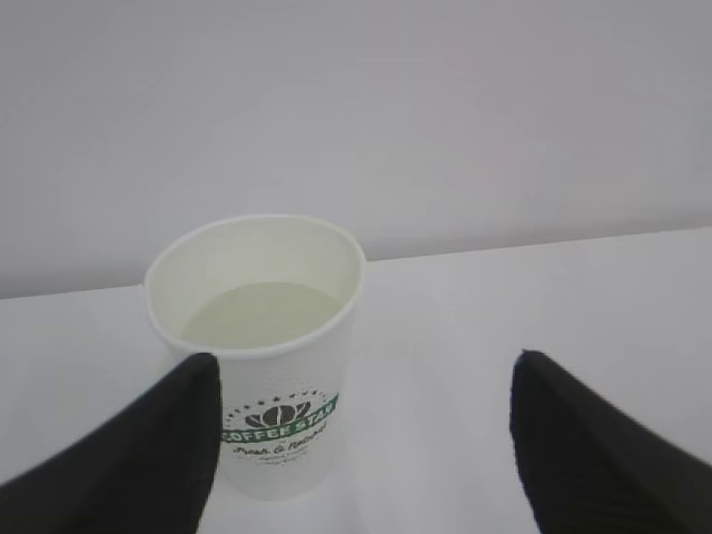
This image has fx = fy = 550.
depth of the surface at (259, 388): 20 centimetres
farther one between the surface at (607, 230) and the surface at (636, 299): The surface at (607, 230)
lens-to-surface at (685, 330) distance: 37 centimetres
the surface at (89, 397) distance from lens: 32 centimetres
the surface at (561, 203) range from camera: 45 centimetres
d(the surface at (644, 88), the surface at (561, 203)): 10 centimetres
